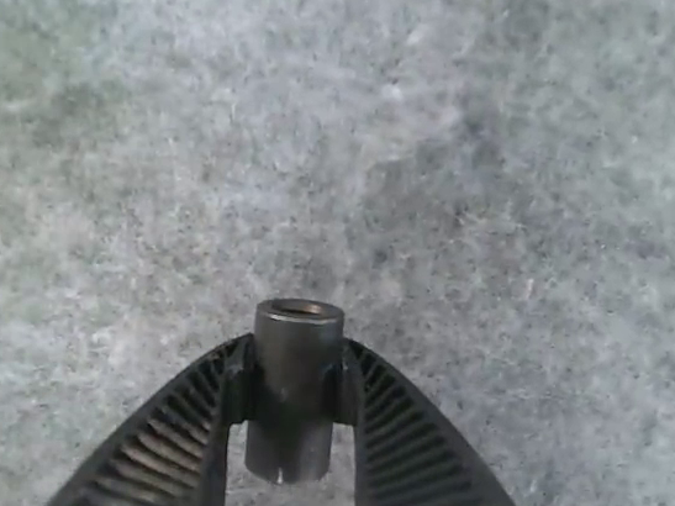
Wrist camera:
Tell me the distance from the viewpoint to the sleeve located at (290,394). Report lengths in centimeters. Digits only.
11.5
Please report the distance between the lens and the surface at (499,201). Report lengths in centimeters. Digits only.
14.2
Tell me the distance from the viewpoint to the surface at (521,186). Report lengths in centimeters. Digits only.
14.2
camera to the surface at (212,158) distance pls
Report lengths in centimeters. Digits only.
13.5
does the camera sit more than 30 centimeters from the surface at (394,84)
No.
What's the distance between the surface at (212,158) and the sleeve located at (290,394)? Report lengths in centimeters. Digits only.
6.0
